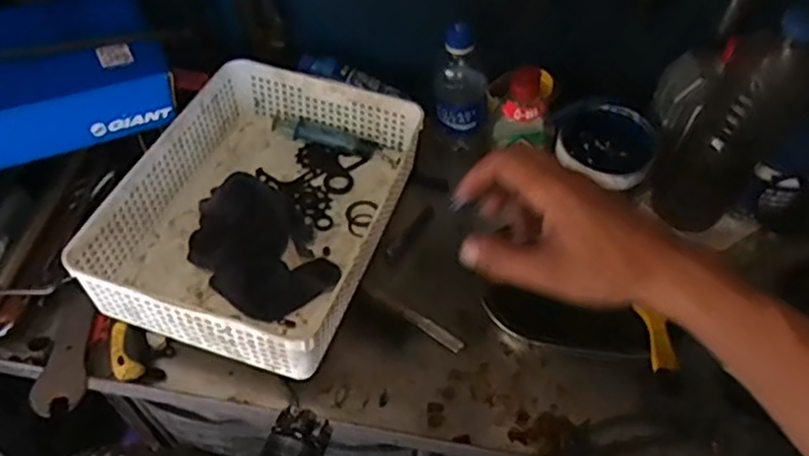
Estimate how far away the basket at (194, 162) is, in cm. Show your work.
Edges: (302, 73), (177, 341)
Actual span ≈ 31.0 cm
Span in the image = sqrt((302 - 177)^2 + (341 - 73)^2) = 296 px
Focal length ≈ 680 px
Depth = focal length * actual span / span in the image = 680 * 31.0 / 296 = 71.2 cm
